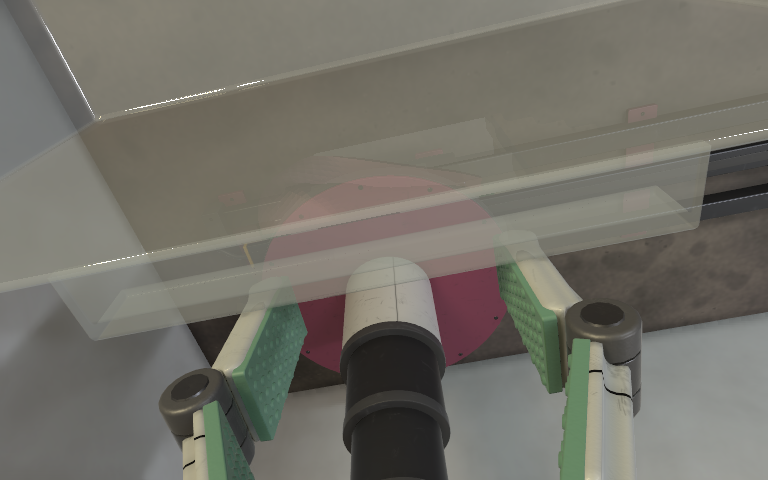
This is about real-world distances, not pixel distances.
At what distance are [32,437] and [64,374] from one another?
113 mm

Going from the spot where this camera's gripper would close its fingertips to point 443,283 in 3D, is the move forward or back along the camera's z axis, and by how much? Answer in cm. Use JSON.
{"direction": "forward", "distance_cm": 72.9}

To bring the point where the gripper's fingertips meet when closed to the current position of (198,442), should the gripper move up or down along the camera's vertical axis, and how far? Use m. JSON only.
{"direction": "down", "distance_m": 0.023}

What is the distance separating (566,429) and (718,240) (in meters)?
1.33

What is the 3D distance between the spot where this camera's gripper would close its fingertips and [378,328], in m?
0.55

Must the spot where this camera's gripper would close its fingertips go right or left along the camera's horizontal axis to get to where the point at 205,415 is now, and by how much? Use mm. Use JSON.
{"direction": "left", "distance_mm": 44}

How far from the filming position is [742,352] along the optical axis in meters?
1.20

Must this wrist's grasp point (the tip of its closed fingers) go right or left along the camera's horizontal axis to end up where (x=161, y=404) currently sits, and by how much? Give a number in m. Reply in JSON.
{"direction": "left", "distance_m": 0.056}

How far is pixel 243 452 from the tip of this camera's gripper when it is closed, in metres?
0.06

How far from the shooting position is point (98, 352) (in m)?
0.92

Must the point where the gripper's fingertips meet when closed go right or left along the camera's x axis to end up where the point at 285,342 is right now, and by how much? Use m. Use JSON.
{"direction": "left", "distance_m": 0.034}

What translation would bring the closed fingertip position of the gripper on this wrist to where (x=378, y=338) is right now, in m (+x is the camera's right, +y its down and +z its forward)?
(-0.012, 0.124, 0.535)

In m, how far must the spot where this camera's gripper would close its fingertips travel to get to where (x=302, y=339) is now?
0.04

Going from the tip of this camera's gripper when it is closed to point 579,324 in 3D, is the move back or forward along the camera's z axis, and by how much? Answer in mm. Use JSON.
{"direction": "back", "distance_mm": 51}

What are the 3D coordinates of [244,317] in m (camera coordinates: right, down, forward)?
(-0.042, 0.023, 0.143)

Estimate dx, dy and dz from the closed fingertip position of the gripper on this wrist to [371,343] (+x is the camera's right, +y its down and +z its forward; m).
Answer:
(-0.022, 0.131, 0.533)

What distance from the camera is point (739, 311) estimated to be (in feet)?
4.21

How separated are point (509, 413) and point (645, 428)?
301 millimetres

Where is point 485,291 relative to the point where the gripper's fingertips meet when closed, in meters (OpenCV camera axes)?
(0.188, 0.078, 0.741)

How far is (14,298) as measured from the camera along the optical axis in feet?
2.50
